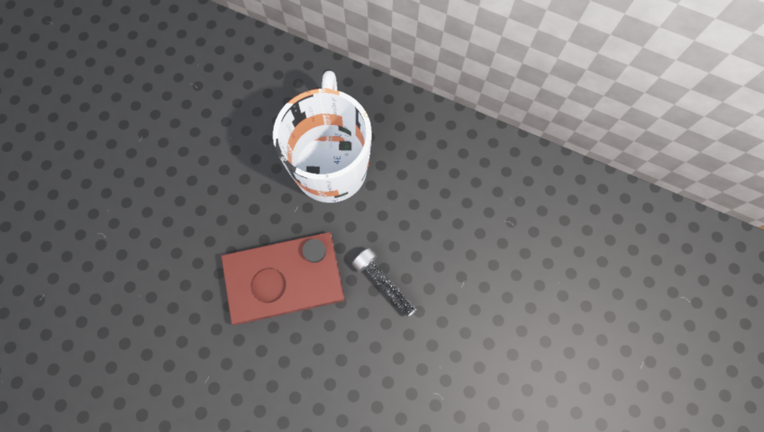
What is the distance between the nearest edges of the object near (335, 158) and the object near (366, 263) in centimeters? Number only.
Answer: 5.5
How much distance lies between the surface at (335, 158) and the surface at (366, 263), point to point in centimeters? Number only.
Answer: 11.3
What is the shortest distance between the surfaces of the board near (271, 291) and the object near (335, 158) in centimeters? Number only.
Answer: 3.1
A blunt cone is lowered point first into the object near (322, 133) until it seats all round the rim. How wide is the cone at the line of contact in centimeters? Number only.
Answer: 7.4
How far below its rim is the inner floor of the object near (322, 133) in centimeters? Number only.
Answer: 7.9
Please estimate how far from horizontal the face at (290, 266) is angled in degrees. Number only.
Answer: 0
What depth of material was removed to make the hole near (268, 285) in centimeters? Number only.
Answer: 0.6
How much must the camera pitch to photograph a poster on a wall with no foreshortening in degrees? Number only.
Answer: 75
